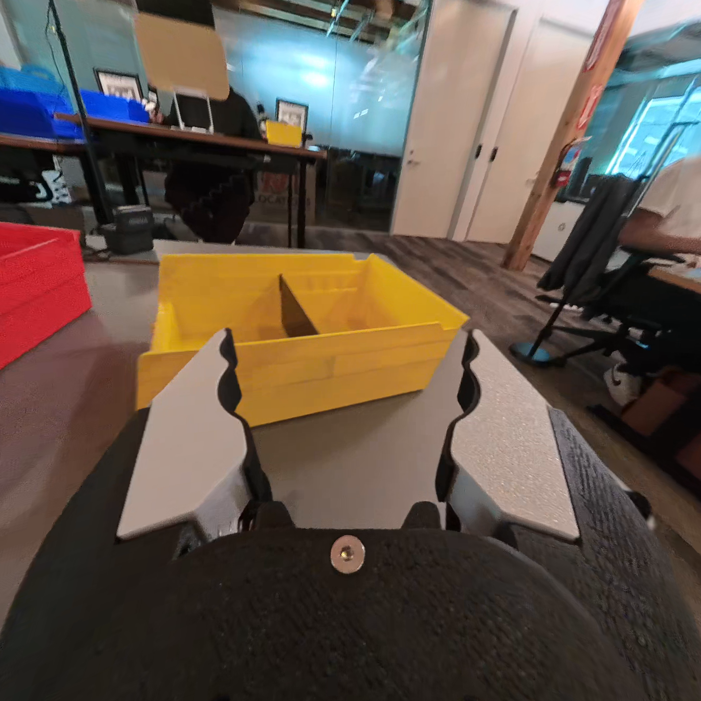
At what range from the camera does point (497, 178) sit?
4.096 meters

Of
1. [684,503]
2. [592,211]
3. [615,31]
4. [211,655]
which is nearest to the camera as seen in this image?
[211,655]

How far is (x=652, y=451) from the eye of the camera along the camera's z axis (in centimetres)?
120.2

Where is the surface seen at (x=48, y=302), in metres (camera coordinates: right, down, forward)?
(-0.350, -0.056, 0.341)

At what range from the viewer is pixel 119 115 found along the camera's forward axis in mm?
1550

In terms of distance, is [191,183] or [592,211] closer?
[592,211]

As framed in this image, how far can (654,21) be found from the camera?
10.339 feet

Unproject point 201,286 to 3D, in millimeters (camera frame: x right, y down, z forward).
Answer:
(-187, -81, 369)

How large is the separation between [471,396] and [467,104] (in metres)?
4.757

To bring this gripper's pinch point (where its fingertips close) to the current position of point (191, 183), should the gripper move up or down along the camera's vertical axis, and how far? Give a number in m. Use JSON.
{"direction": "up", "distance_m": 0.989}

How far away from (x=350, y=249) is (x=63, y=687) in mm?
3457

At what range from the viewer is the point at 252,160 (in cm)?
157.9

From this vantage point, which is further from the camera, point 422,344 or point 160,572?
point 422,344

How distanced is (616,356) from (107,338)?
8.369ft

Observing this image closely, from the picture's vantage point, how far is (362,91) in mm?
3272

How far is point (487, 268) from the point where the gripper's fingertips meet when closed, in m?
3.678

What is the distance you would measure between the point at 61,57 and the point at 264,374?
4391 mm

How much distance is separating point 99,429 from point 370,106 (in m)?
4.253

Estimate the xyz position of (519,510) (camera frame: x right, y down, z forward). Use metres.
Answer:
(0.035, 0.033, 0.060)

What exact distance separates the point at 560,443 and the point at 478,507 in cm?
2.9

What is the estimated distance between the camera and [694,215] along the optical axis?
1.185 m

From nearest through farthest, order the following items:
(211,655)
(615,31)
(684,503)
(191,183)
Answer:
(211,655), (684,503), (191,183), (615,31)

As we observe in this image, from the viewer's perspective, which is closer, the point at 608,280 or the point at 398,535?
the point at 398,535

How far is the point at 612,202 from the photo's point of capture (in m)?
1.468

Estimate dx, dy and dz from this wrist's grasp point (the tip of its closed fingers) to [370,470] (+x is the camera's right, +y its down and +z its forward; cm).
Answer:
(1.7, 11.8, 10.4)

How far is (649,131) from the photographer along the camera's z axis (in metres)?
3.905

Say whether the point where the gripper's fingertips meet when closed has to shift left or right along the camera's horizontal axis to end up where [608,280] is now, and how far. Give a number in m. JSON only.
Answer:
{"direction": "right", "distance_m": 1.372}
